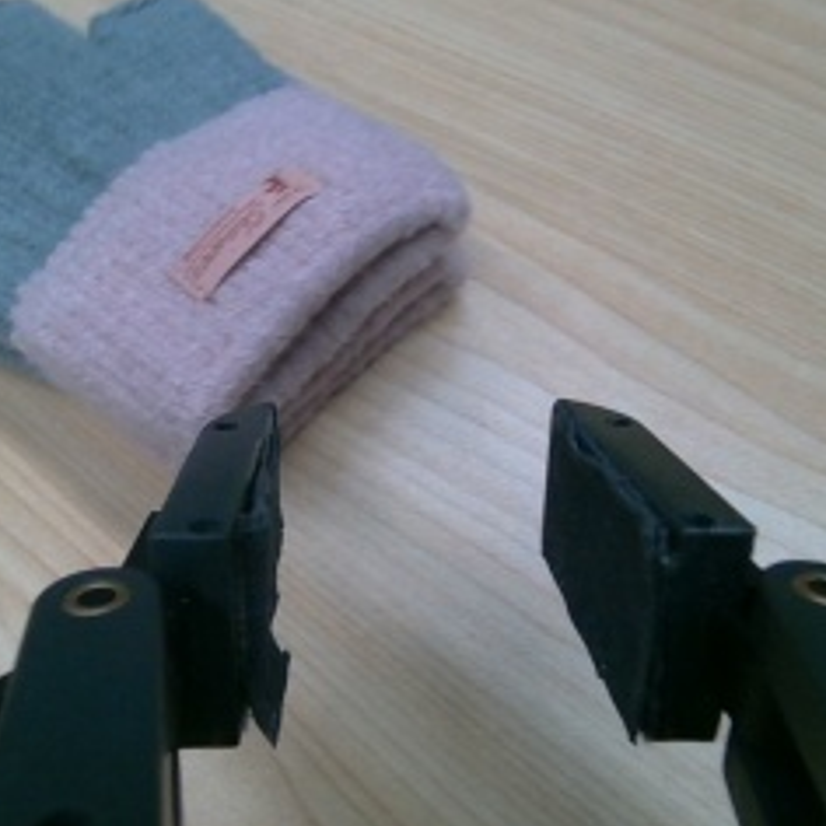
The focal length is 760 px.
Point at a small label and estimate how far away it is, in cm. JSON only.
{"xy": [239, 229], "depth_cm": 13.6}
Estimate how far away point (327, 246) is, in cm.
13.4
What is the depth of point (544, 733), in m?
0.133
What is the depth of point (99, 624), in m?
0.063
